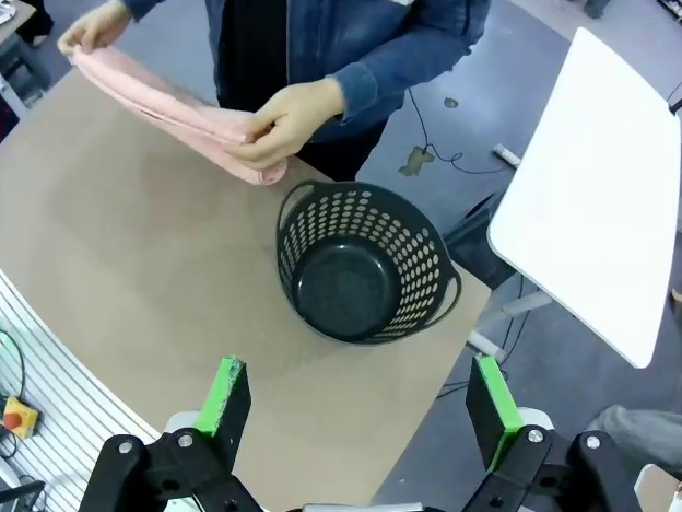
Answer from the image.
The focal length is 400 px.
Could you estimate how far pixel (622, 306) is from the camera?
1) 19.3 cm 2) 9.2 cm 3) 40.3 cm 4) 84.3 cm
4) 84.3 cm
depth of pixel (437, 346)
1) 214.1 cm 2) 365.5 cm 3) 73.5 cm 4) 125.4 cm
3) 73.5 cm
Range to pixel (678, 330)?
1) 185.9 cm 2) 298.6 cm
1) 185.9 cm
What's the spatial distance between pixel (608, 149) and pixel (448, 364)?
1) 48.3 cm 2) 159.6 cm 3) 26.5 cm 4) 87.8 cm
4) 87.8 cm
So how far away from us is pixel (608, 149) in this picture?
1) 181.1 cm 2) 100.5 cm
2) 100.5 cm
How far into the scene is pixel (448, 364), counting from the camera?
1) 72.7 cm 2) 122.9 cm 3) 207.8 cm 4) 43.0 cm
1) 72.7 cm
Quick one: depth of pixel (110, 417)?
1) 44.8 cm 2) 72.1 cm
2) 72.1 cm
